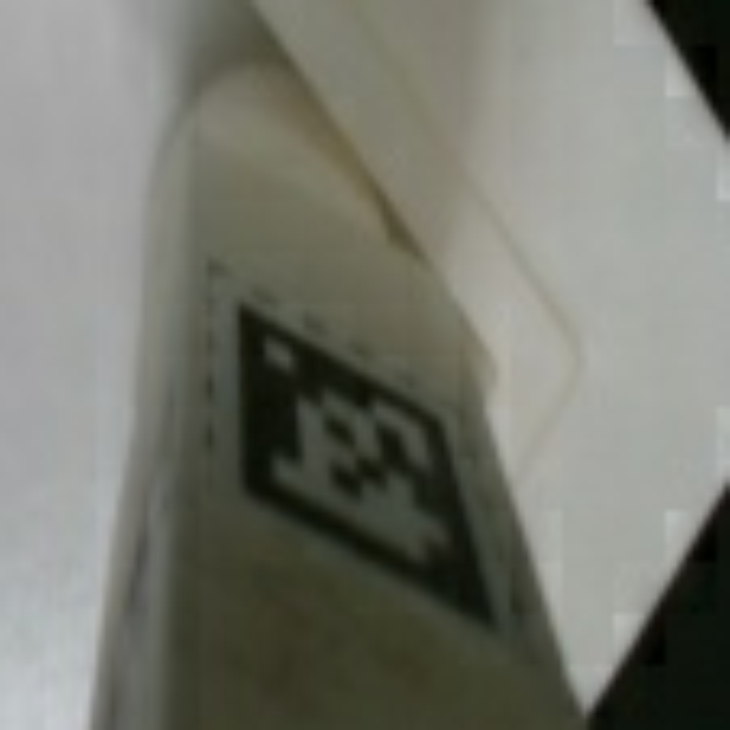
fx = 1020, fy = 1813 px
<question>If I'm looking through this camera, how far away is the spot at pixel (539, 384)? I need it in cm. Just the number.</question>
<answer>12.6</answer>
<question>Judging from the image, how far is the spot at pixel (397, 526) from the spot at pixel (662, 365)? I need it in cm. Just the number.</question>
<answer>5.6</answer>
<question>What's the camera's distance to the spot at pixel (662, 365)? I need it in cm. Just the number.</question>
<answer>12.8</answer>
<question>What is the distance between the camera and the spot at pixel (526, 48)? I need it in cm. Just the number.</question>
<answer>11.5</answer>
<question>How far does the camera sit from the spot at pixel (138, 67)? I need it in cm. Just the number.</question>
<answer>13.4</answer>
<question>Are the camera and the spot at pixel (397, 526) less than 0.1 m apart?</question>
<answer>yes</answer>
